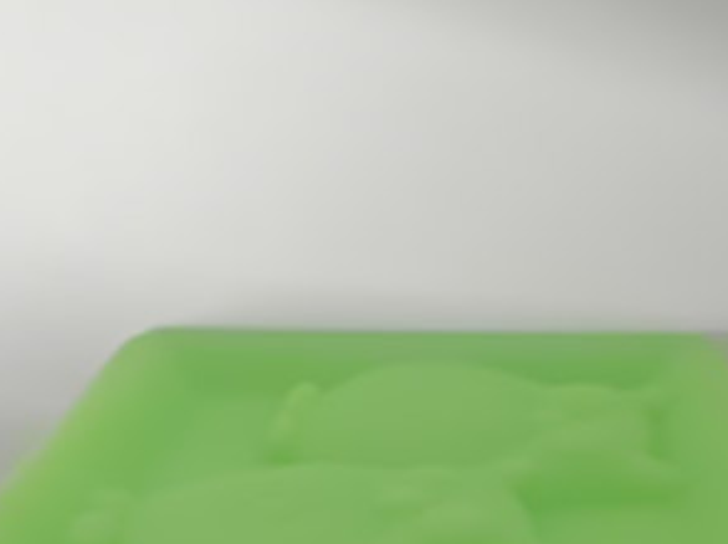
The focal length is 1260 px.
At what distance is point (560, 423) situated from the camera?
0.309 feet

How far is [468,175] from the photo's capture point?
10.9 cm

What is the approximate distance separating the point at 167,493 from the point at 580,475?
0.028 metres

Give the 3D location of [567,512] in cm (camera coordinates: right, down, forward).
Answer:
(1.4, 1.6, 8.3)

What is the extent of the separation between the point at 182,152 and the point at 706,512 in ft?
0.180

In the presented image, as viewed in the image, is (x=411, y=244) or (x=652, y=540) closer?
(x=652, y=540)

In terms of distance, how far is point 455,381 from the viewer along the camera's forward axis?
0.335 feet

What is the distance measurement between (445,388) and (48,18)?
45mm

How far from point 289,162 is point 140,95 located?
0.014 metres

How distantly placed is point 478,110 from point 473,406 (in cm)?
2.6

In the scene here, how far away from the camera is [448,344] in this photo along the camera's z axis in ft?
0.359

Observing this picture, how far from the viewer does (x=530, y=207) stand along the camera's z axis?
0.109 meters

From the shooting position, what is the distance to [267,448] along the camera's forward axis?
0.092m

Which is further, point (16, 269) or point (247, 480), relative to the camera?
point (16, 269)

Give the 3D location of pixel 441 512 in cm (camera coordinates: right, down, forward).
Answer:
(0.5, 1.6, 8.1)

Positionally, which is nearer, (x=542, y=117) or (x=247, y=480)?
(x=247, y=480)

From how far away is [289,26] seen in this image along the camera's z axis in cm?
10.7

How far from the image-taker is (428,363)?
10.5 centimetres

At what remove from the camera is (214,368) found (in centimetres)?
10.6

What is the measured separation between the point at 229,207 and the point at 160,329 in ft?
0.041

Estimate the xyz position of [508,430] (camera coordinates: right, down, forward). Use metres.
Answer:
(0.011, 0.012, 0.094)
